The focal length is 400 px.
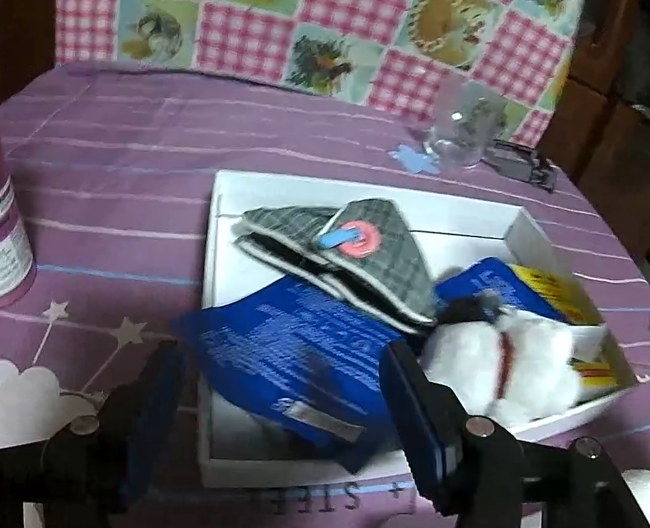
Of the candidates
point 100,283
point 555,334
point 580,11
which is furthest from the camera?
point 580,11

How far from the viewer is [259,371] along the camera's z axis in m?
0.16

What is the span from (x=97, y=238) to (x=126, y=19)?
375 millimetres

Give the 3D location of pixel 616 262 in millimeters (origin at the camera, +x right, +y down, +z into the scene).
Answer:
(358, 3, 388)

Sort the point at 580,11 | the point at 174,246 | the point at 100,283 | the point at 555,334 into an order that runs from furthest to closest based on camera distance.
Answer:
1. the point at 580,11
2. the point at 174,246
3. the point at 100,283
4. the point at 555,334

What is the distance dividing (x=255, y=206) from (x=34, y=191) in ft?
0.63

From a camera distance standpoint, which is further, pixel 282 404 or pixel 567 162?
pixel 567 162

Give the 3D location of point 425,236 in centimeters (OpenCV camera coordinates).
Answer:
(8.4, -2.2, 32.4)

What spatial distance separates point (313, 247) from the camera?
8.77 inches

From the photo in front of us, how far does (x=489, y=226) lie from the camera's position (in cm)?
34.5

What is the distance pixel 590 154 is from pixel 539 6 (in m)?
0.31

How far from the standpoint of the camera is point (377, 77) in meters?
0.50

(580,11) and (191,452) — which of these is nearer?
(191,452)

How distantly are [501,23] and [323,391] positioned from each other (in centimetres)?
50.3

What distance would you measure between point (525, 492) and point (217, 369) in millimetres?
121

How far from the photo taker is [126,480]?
62 mm

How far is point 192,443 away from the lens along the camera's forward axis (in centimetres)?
16.4

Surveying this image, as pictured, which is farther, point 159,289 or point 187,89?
point 187,89

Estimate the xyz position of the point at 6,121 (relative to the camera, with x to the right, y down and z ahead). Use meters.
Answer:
(-0.370, -0.166, 0.332)

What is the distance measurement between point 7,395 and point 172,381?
0.443 ft

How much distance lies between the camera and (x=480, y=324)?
0.18 meters

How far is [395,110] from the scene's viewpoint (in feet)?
1.78

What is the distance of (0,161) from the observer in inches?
5.89
